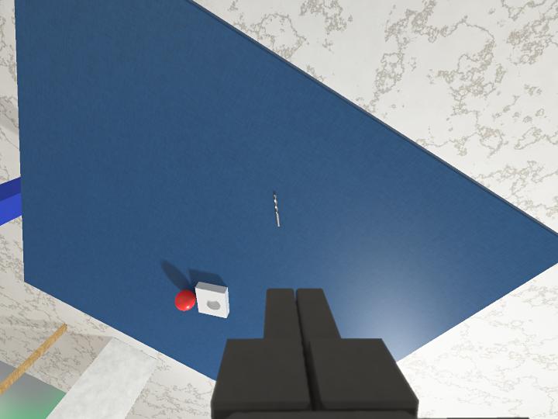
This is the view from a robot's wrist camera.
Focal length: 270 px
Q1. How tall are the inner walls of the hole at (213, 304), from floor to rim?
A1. 8 mm.

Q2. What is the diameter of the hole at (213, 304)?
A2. 31 mm.

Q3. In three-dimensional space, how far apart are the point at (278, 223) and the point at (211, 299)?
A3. 243 mm.

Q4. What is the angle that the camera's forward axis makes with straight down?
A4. 32 degrees.

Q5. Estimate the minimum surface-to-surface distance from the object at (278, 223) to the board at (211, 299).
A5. 189 mm.

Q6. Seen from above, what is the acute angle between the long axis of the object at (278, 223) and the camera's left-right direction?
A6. 84 degrees.

